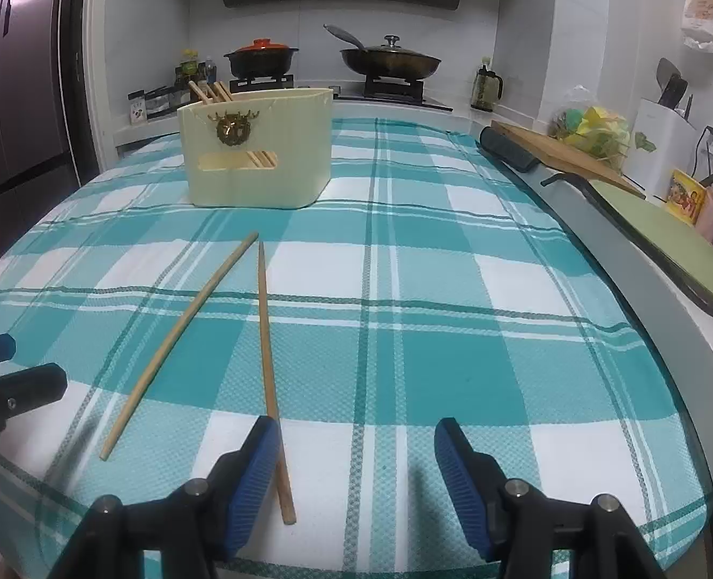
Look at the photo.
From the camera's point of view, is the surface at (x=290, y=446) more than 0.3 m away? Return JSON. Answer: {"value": false}
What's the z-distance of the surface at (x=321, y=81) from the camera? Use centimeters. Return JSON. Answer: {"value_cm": 115.3}
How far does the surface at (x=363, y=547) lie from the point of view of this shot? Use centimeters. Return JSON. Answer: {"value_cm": 10.4}
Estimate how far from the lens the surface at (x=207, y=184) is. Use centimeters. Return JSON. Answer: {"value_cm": 33.4}
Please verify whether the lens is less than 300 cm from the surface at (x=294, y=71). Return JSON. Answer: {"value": true}
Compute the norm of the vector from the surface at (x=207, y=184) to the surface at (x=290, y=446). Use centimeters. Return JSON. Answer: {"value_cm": 30.7}
